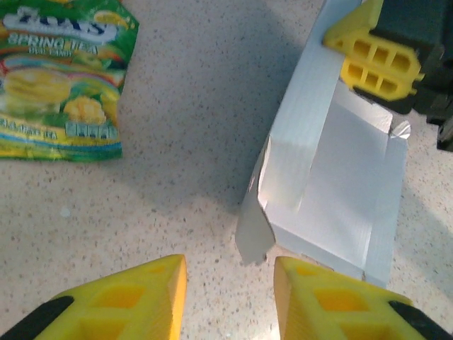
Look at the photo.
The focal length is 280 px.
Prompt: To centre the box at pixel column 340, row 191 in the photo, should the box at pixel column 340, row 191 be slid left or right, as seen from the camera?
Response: Left.

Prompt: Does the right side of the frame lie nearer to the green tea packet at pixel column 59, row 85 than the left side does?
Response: No.

